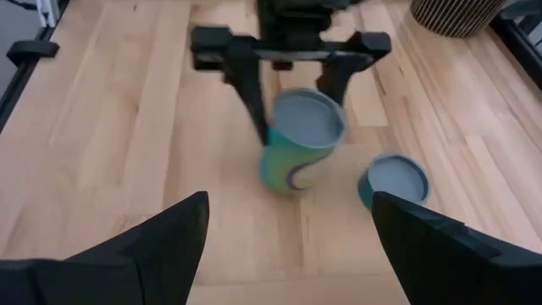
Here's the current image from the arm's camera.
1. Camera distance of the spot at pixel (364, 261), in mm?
Roughly 266 mm from the viewpoint.
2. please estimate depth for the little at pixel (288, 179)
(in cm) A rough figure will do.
About 27 cm from the camera.
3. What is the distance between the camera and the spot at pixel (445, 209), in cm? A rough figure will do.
Depth: 30 cm.
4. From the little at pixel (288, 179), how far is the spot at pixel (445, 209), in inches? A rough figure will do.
I get 7 in.
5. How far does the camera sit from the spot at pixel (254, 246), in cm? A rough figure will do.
Roughly 27 cm from the viewpoint.
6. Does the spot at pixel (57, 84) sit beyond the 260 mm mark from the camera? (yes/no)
yes
